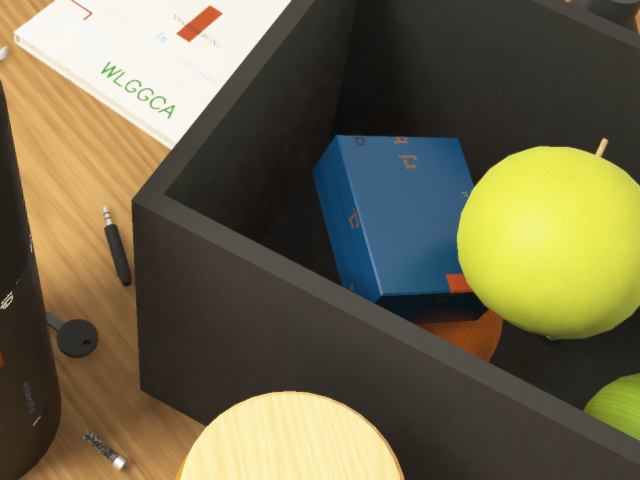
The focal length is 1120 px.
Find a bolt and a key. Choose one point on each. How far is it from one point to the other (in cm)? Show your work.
Bolt: pixel (107, 452), depth ~ 54.8 cm
Key: pixel (74, 336), depth ~ 58.2 cm
Difference across the image ~ 5.9 cm
Depth difference = 58.2 - 54.8 = 3.4 cm
Straight-line distance = sqrt(difference across the image**2 + depth difference**2) = sqrt(5.9**2 + 3.4**2) = 6.8 cm
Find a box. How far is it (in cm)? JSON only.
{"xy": [399, 223], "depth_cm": 49.5}
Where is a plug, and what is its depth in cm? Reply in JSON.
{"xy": [117, 249], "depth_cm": 60.9}
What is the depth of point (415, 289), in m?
0.480
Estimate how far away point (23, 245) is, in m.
0.420
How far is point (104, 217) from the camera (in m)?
0.623
